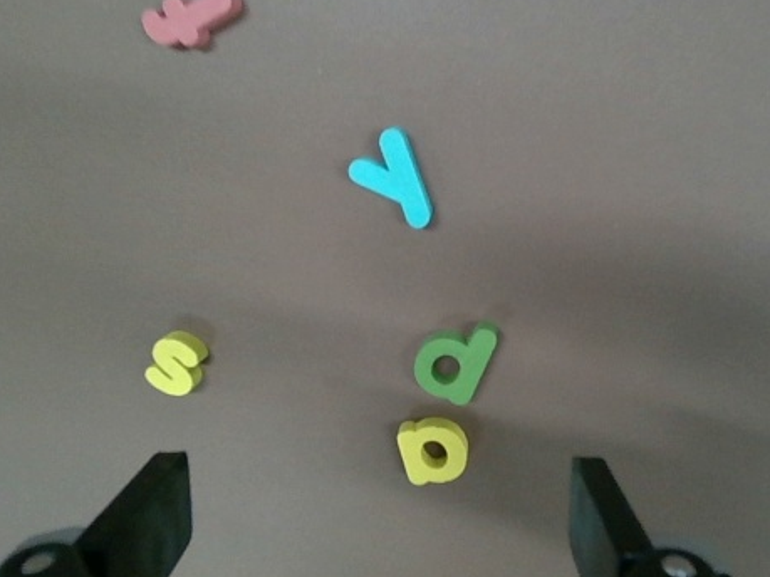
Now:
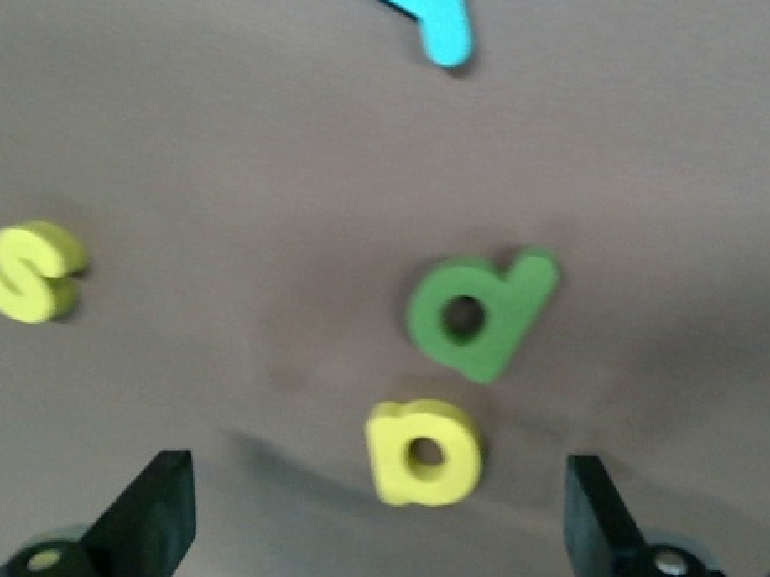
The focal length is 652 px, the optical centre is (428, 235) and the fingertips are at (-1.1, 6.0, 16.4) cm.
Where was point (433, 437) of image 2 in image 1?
[437, 440]
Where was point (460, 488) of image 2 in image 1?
[458, 470]
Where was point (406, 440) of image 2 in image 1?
[421, 444]
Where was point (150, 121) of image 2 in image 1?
[244, 267]
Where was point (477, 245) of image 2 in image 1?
[450, 323]
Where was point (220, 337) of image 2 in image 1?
[298, 392]
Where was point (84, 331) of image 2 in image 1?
[211, 396]
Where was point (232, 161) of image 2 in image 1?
[296, 287]
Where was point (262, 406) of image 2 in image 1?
[329, 432]
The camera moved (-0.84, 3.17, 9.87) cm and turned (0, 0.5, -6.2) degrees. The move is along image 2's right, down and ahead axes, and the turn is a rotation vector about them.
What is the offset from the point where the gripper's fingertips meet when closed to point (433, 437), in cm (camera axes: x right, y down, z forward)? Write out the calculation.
In image 1: (437, 440)
Lens distortion: small
Corrected for the turn = (437, 440) rotated by (0, -0.5, 6.2) degrees = (409, 439)
Parallax in x = 409 − 433 = -24 px
Pixels from centre = 409 − 428 = -19 px
Depth = (focal length × move right − pixels from centre × move ahead) / parallax = (652 × (-0.84) − (-19) × 9.87) / (-24) = (-547.68 − (-187.53)) / (-24) = -360.15 / (-24) = 15.0 cm
Right of the camera = (x − centre x) × depth / focal length = (433 − 428) × 15.0 / 652 = 0.1 cm
Down from the camera = (y − centre y) × depth / focal length = (437 − 235) × 15.0 / 652 = 4.6 cm
Offset = (right, down, depth) − fingertips = (0.1, 4.6, 15.0) − (-1.1, 6.0, 16.4) = (1.2, -1.4, -1.4) cm
If I closed now, would that point be between the fingertips? maybe
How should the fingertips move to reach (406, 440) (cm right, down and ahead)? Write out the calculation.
In image 1: (421, 444)
Lens distortion: small
Corrected for the turn = (421, 444) rotated by (0, -0.5, 6.2) degrees = (393, 442)
Parallax in x = 393 − 406 = -13 px
Pixels from centre = 393 − 428 = -35 px
Depth = (focal length × move right − pixels from centre × move ahead) / parallax = (652 × (-0.84) − (-35) × 9.87) / (-13) = (-547.68 − (-345.45)) / (-13) = -202.23 / (-13) = 15.6 cm
Right of the camera = (x − centre x) × depth / focal length = (406 − 428) × 15.6 / 652 = -0.5 cm
Down from the camera = (y − centre y) × depth / focal length = (440 − 235) × 15.6 / 652 = 4.9 cm
Offset = (right, down, depth) − fingertips = (-0.5, 4.9, 15.6) − (-1.1, 6.0, 16.4) = (0.6, -1.1, -0.8) cm
If I closed now, would that point be between the fingertips? maybe
